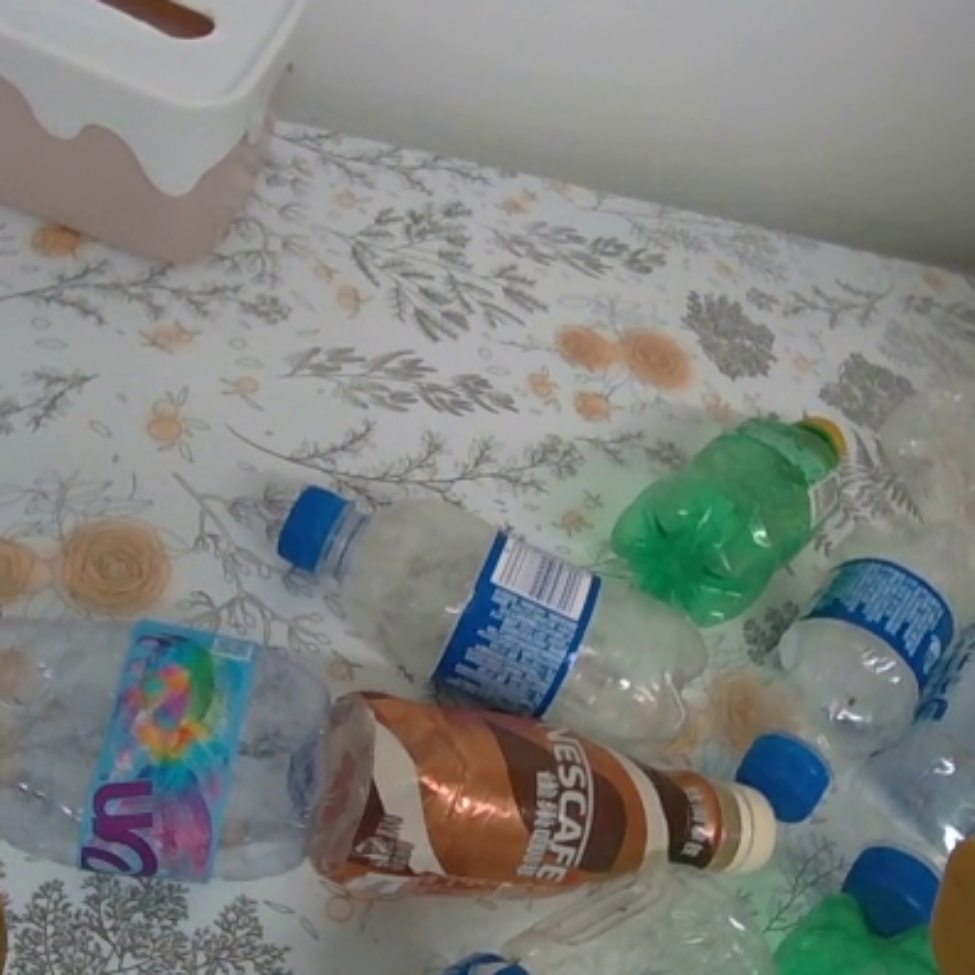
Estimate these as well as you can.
The left-right offset of the copper bottle at x=523, y=803 with respect to the end effector is 1.9 centimeters to the right.
